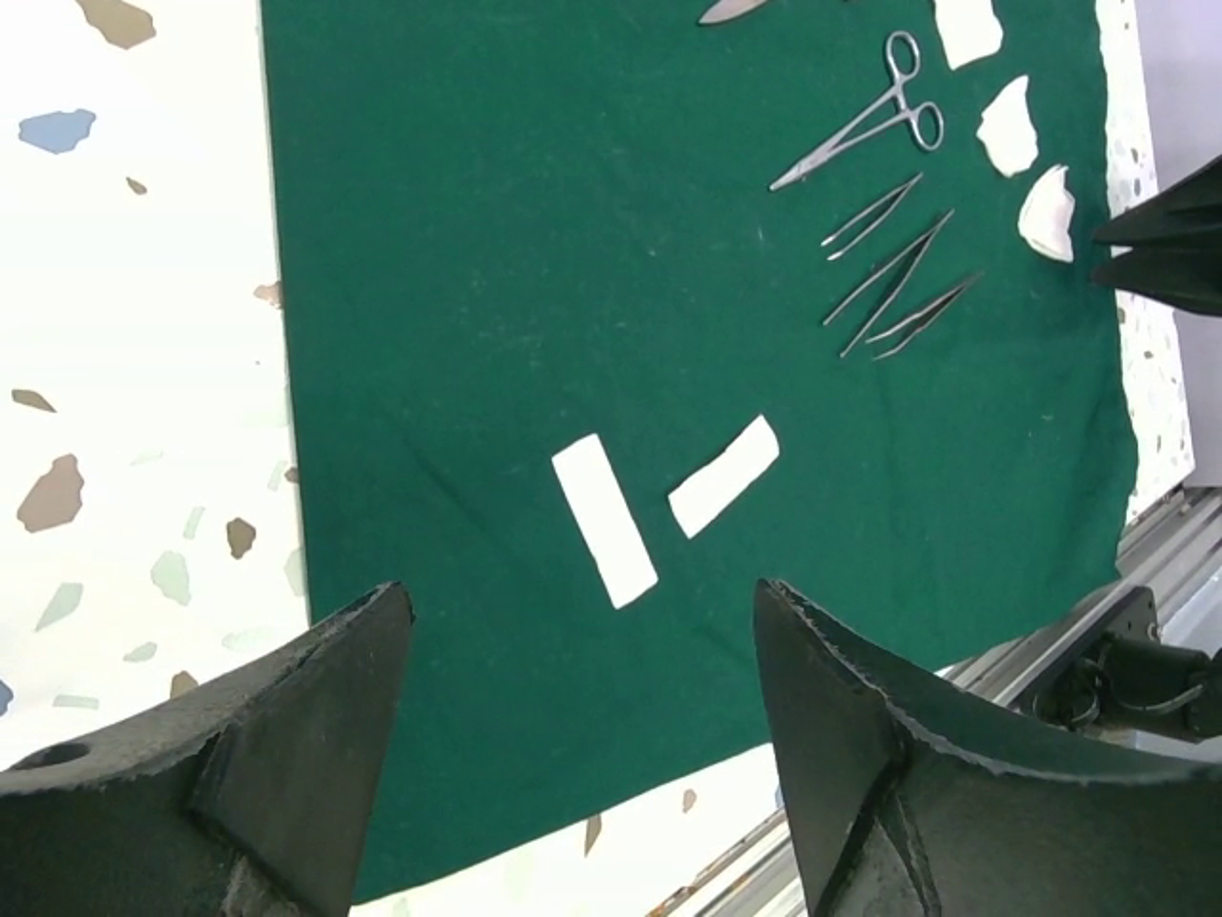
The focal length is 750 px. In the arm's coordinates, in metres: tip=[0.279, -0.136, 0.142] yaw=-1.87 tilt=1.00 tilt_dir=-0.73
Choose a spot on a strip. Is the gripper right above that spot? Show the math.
Strip: pixel (583, 469)
Going straight down, the gripper lands at: (388, 544)
Error right in the image ≈ 0.077 m
Error up in the image ≈ 0.027 m
Image right, in the arm's axes = (cos(yaw), sin(yaw)) = (cos(-1.87), sin(-1.87)) = (-0.295, -0.956)
Image up, in the arm's axes = (-sin(yaw), cos(yaw)) = (0.956, -0.295)
Move = error right × image right + error up × image up = 0.077 × (-0.295, -0.956) + 0.027 × (0.956, -0.295) = (0.003, -0.082) m
New position = tip + move = (0.279, -0.136) + (0.003, -0.082) = (0.282, -0.218) m
Length of the move = √(0.003² + (-0.082)²) = 0.082 m
Lined up (within 0.02 m)? 0.082 ≥ 0.02, so no
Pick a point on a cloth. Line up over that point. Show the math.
Cloth: pixel (541, 253)
Going straight down, the gripper lands at: (388, 544)
Error right in the image ≈ 0.058 m
Error up in the image ≈ 0.111 m
Image right, in the arm's axes = (cos(yaw), sin(yaw)) = (cos(-1.87), sin(-1.87)) = (-0.295, -0.956)
Image up, in the arm's axes = (-sin(yaw), cos(yaw)) = (0.956, -0.295)
Move = error right × image right + error up × image up = 0.058 × (-0.295, -0.956) + 0.111 × (0.956, -0.295) = (0.089, -0.088) m
New position = tip + move = (0.279, -0.136) + (0.089, -0.088) = (0.368, -0.224) m
Length of the move = √(0.089² + (-0.088)²) = 0.125 m
Already lined up (within 0.02 m)? 0.125 ≥ 0.02, so no
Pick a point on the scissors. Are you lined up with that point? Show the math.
Scissors: pixel (905, 113)
Going straight down, the gripper lands at: (388, 544)
Error right in the image ≈ 0.291 m
Error up in the image ≈ 0.234 m
Image right, in the arm's axes = (cos(yaw), sin(yaw)) = (cos(-1.87), sin(-1.87)) = (-0.295, -0.956)
Image up, in the arm's axes = (-sin(yaw), cos(yaw)) = (0.956, -0.295)
Move = error right × image right + error up × image up = 0.291 × (-0.295, -0.956) + 0.234 × (0.956, -0.295) = (0.138, -0.347) m
New position = tip + move = (0.279, -0.136) + (0.138, -0.347) = (0.417, -0.483) m
Length of the move = √(0.138² + (-0.347)²) = 0.373 m
Lined up (within 0.02 m)? 0.373 ≥ 0.02, so no
